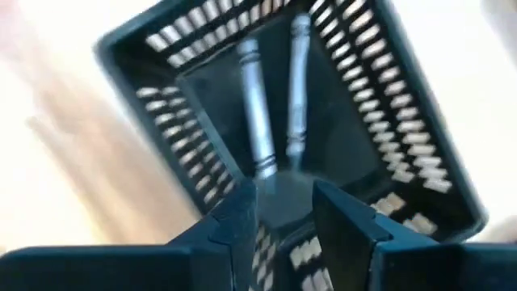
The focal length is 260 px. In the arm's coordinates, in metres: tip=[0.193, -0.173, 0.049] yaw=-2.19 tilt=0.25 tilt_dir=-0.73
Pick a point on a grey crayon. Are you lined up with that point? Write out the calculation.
Grey crayon: pixel (261, 137)
Going straight down, the gripper lands at: (277, 166)
Offset right in the image ≈ -0.010 m
Offset up in the image ≈ 0.017 m
Image right, in the arm's axes = (cos(yaw), sin(yaw)) = (cos(-2.19), sin(-2.19)) = (-0.580, -0.814)
Image up, in the arm's axes = (-sin(yaw), cos(yaw)) = (0.814, -0.580)
Move = offset right × image right + offset up × image up = -0.010 × (-0.580, -0.814) + 0.017 × (0.814, -0.580) = (0.020, -0.002) m
New position = tip + move = (0.193, -0.173) + (0.020, -0.002) = (0.213, -0.175) m
Distance to move = √(0.020² + (-0.002)²) = 0.02010 m
Lined up (within 0.02 m)? 0.02010 ≥ 0.02, so no
